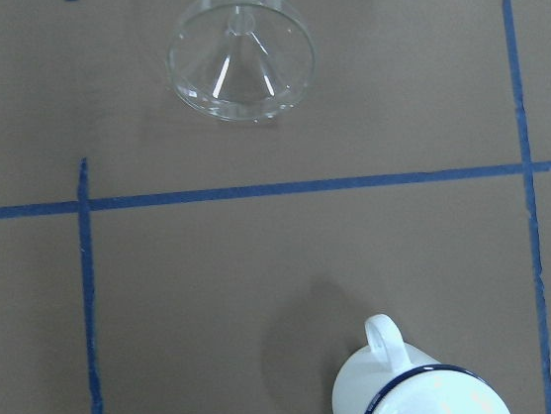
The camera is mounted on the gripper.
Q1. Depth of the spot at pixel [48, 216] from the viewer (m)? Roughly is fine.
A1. 0.38 meters.

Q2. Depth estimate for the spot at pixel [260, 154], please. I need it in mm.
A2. 405 millimeters.

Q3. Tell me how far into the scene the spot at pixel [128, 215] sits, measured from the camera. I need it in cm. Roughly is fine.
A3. 39 centimeters.

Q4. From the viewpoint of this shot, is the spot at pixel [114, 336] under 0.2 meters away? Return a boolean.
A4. False

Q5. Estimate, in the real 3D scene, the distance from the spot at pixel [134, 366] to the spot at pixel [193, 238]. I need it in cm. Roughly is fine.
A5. 12 centimeters.

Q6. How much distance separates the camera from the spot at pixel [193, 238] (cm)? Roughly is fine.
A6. 39 centimeters.

